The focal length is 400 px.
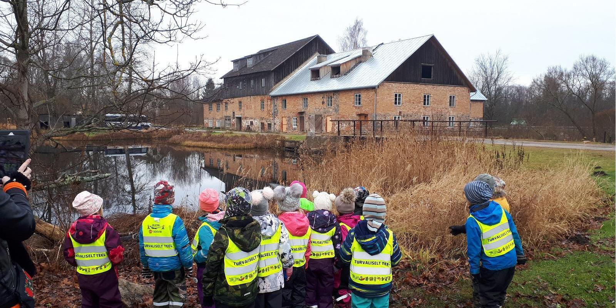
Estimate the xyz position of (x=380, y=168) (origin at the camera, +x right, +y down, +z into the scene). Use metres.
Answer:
(1.94, 0.38, 10.49)

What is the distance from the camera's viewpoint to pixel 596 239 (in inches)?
271

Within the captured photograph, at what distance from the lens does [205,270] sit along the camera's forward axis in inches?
127

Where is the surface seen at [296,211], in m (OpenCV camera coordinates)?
(-0.12, 0.60, 4.12)

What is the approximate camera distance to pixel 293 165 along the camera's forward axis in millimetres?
21766

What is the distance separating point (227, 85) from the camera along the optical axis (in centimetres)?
598

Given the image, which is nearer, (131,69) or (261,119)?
(131,69)

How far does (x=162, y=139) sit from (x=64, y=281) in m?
34.0

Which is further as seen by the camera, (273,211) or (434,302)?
(273,211)

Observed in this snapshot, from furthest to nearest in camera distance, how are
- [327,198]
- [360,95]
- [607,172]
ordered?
[360,95]
[607,172]
[327,198]

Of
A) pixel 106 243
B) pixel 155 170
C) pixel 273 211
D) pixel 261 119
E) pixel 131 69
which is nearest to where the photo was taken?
pixel 106 243

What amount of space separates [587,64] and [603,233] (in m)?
35.7

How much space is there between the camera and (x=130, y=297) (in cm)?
476

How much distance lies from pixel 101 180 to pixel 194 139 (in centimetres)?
1971

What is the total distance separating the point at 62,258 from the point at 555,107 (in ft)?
133

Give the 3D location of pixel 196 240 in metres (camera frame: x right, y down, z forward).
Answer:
(-1.10, 0.86, 3.91)

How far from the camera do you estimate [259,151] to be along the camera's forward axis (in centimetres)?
2983

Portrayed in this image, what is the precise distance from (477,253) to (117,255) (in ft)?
11.6

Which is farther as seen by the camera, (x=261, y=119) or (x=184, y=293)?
(x=261, y=119)

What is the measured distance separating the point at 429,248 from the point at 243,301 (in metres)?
3.99

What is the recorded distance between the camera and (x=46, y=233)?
21.5 feet

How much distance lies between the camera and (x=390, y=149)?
11.3m

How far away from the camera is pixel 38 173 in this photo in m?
6.55
